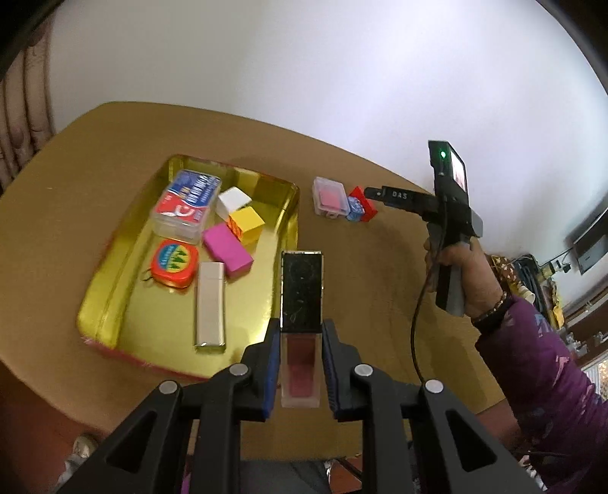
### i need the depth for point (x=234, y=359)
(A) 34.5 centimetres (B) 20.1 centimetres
B

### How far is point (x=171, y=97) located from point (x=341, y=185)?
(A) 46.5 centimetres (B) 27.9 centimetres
A

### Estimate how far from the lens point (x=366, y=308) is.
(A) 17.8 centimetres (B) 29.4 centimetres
B

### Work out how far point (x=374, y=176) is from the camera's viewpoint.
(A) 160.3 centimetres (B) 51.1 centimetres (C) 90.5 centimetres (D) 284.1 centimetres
B

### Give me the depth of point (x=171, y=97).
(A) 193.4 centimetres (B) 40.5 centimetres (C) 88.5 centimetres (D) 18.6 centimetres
B

